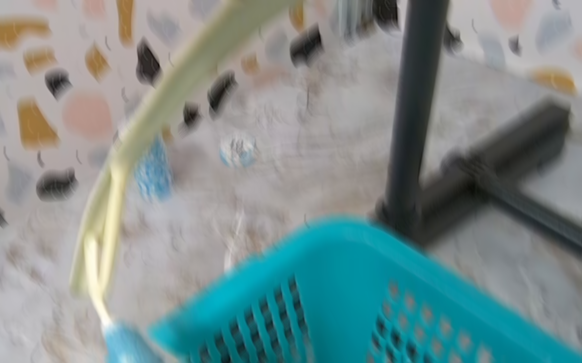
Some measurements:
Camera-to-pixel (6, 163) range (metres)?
0.503 m
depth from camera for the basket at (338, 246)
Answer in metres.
0.274 m
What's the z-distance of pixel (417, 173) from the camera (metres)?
0.357 m
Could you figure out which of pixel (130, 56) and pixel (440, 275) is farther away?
Pixel (130, 56)
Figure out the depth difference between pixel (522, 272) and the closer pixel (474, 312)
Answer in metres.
0.152 m
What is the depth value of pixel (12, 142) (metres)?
0.502 m
